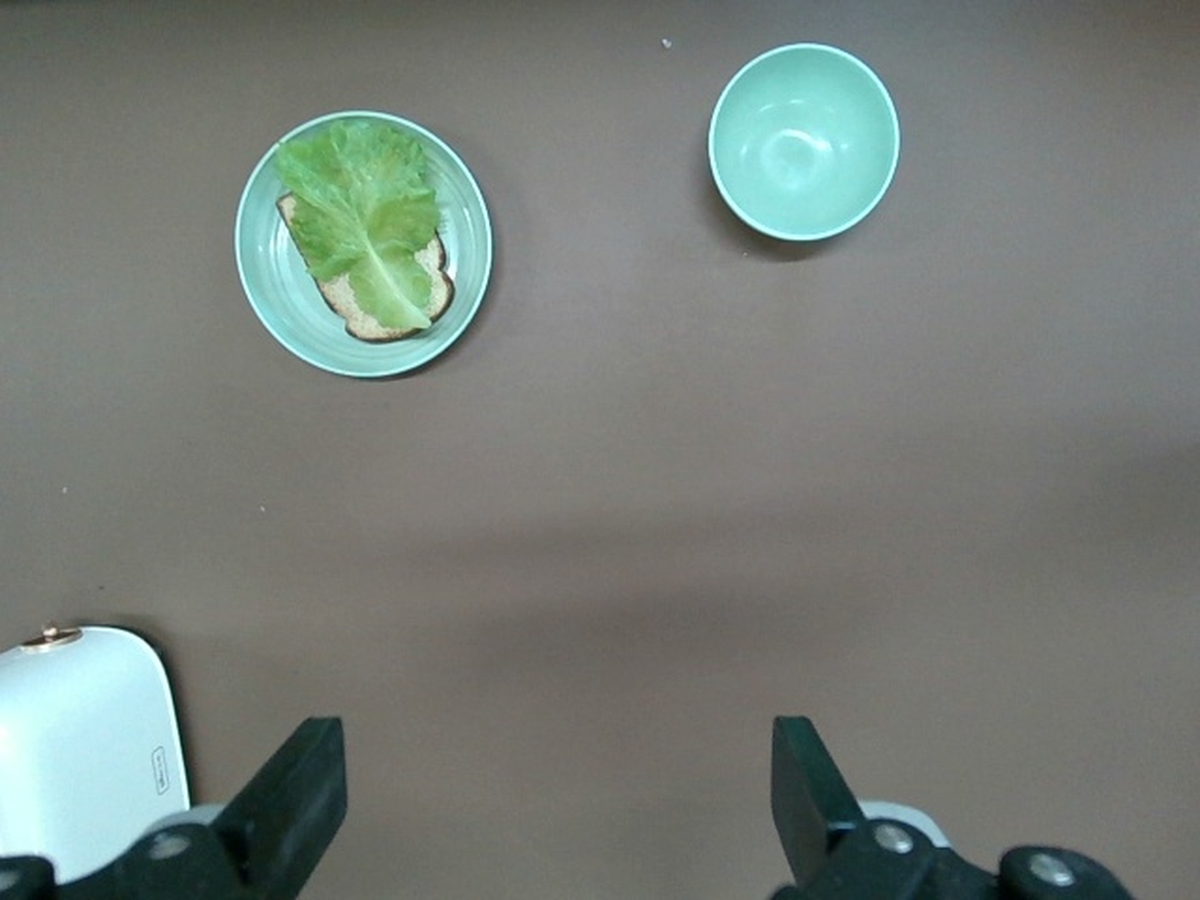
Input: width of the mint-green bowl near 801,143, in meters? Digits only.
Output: 0.136
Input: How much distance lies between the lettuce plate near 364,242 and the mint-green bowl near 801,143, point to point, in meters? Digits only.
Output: 0.339
